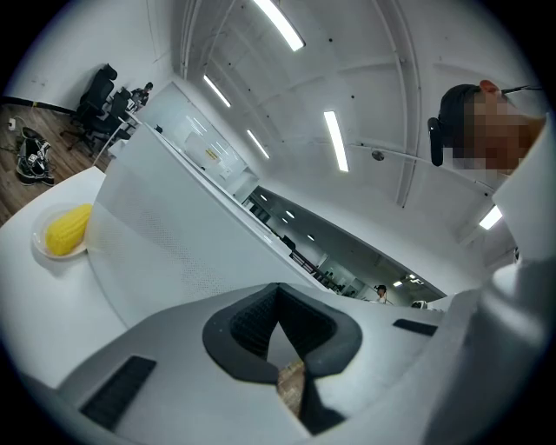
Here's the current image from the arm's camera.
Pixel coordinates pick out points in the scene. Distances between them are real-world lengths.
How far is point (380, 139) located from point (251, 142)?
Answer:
4.8 m
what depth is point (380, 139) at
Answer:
2.0 m
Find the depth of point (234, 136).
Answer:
4.7 m
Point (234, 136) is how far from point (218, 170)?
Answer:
1.5 m
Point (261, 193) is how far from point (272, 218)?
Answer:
1.3 m
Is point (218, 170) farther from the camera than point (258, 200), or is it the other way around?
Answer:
Point (258, 200)
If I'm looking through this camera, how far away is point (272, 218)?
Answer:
5.9 m
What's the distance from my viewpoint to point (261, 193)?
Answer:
5.8 m
